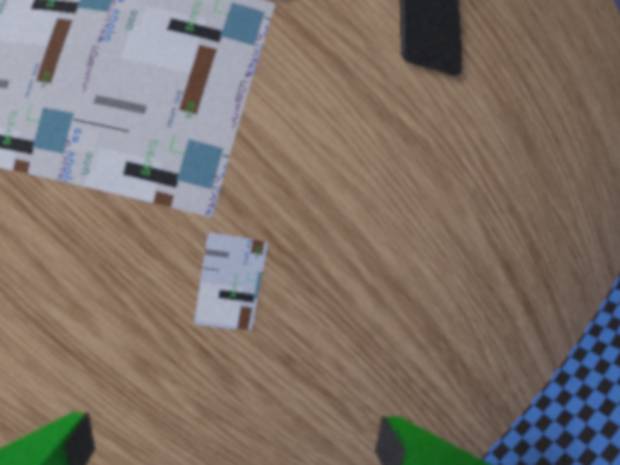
Check if the spot at <254, 361> is closer to camera than the spot at <182, 118>. Reply YES or NO. Answer: NO
Depth of the spot at <345, 20> from the viewer? Answer in centimeters. Answer: 34.3 cm
distance camera the card near <231, 281>
Answer in centimeters. Answer: 34.3 cm
How far off is the spot at <530, 167> from the card near <231, 281>? Answer in centimeters. Answer: 38.1 cm
Distance from the spot at <79, 200> to the spot at <182, 118>? Answer in centimeters. Answer: 11.4 cm
At what distance from the camera does the spot at <281, 160> appear? Answer in centimeters. Answer: 34.3 cm
